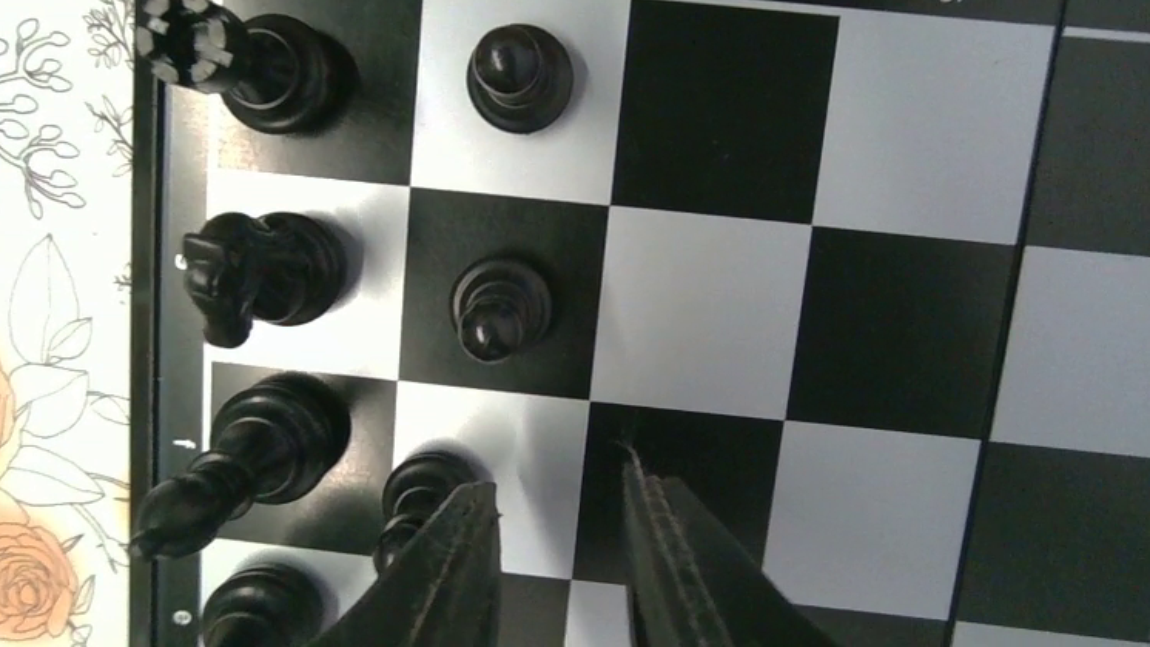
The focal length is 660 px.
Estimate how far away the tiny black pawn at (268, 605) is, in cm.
10.7
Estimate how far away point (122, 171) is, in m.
0.123
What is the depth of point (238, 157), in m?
0.105
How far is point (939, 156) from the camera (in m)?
0.101
